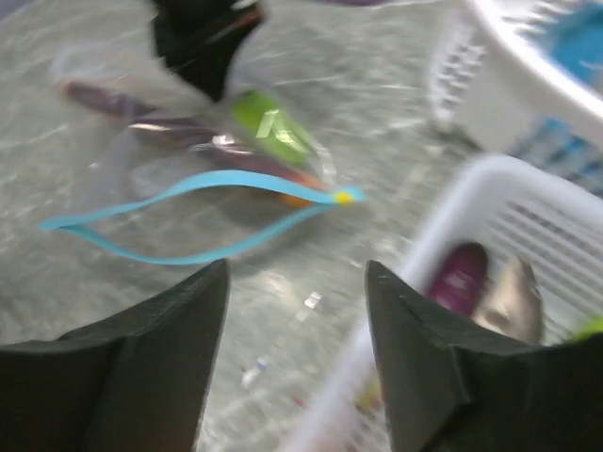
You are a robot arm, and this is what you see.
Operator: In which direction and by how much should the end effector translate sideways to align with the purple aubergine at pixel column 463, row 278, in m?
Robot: Best guess: 0.13 m right.
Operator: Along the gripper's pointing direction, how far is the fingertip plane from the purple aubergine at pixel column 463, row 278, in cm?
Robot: The purple aubergine at pixel column 463, row 278: 8 cm.
